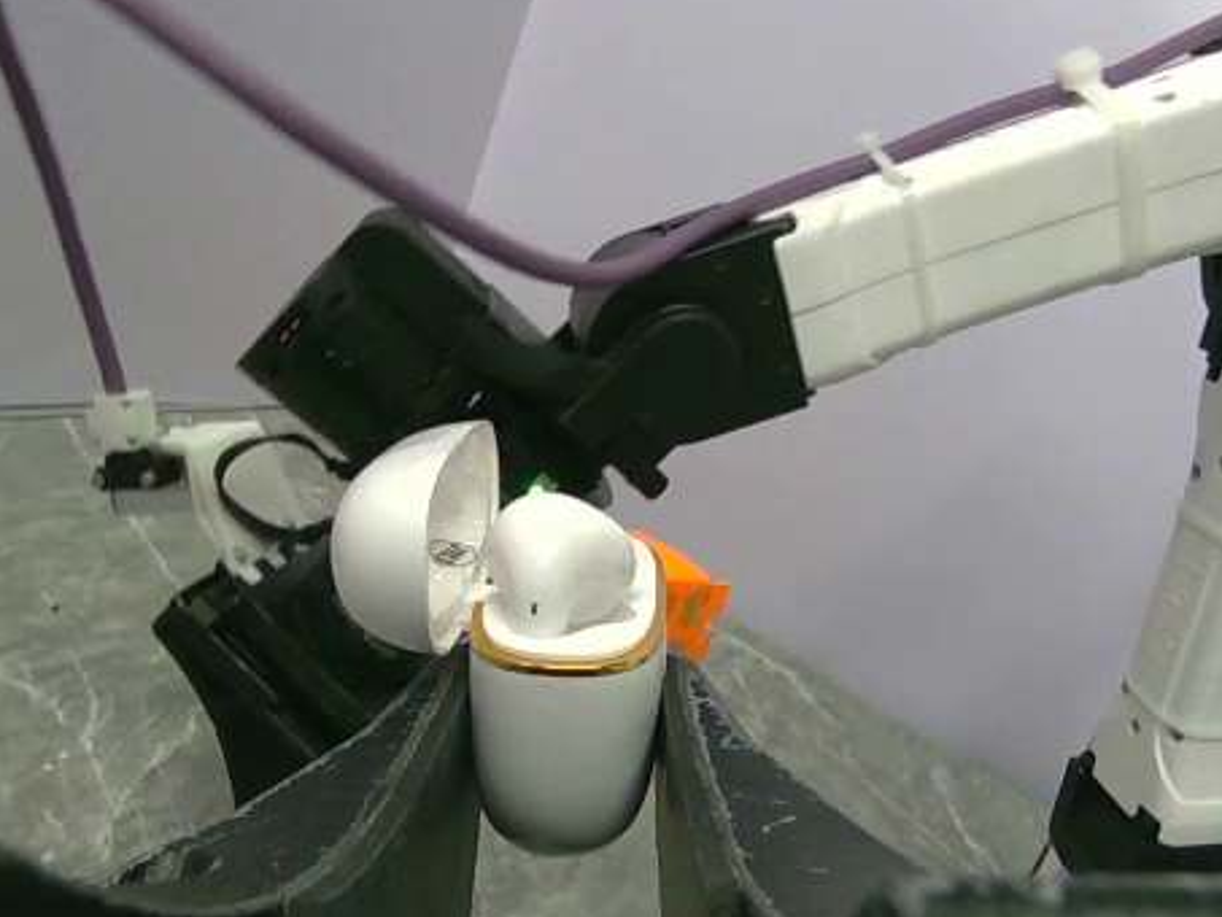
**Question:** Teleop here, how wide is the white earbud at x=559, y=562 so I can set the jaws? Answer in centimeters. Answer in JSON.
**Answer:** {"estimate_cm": 1.7}

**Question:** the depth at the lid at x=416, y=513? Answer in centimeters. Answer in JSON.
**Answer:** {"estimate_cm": 12.5}

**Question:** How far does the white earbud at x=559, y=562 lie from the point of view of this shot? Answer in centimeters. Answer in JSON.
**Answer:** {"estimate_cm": 11.6}

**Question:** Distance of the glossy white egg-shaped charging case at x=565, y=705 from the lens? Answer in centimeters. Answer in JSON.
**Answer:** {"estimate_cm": 11.4}

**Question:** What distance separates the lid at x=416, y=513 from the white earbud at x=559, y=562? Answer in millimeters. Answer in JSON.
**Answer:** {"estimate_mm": 20}

